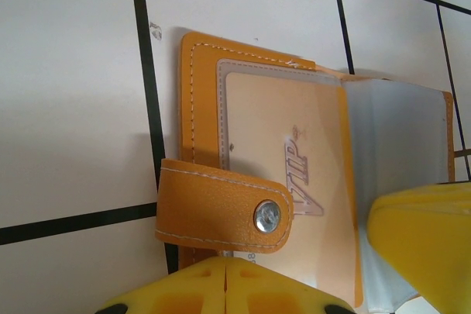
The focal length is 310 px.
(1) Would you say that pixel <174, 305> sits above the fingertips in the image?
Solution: no
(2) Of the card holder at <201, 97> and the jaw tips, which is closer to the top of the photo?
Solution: the card holder at <201, 97>
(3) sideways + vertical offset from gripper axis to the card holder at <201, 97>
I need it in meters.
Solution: 0.008 to the left and 0.047 up
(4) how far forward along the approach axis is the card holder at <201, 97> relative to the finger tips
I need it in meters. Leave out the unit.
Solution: 0.028
